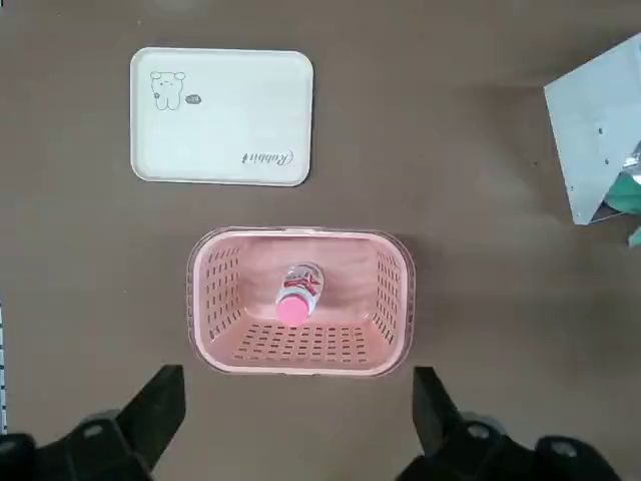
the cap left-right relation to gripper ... left
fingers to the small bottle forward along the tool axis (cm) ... 35.3
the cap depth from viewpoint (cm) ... 47.8
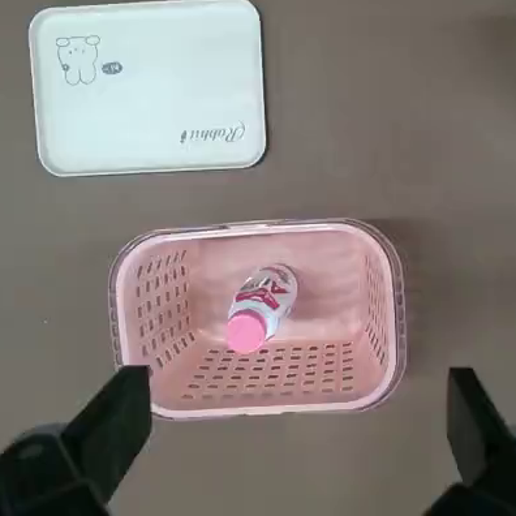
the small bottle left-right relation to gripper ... left
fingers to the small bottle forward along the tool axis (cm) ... 35.4
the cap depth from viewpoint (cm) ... 47.7
